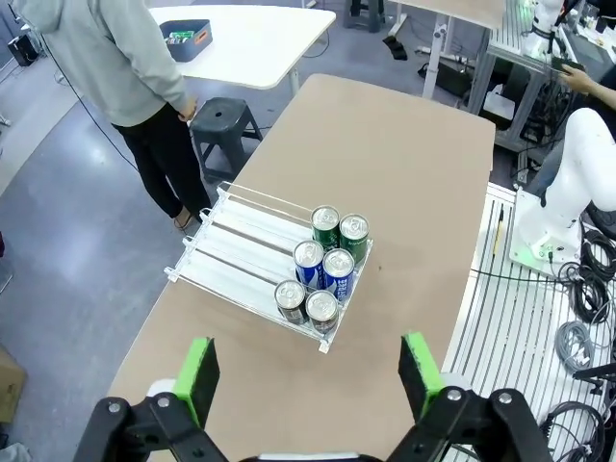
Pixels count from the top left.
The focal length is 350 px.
Assess if point (190, 186) is at a larger distance from the camera than point (246, 199). Write 1 for yes and 0 for no. -> 1
In terms of distance from the camera, does point (348, 55) exceed the dispenser at (242, 258)? Write 1 for yes and 0 for no. -> 1
Depth order question: does point (71, 126) come after point (98, 198) going away from the camera? Write 1 for yes and 0 for no. -> 1
is point (185, 213) closer than 400 centimetres to the camera
Write 1 for yes and 0 for no. -> 1
If I'm looking through this camera, how far away is point (83, 256)? A rough figure will do. Write numbers in words. -> one hundred eighty-one centimetres
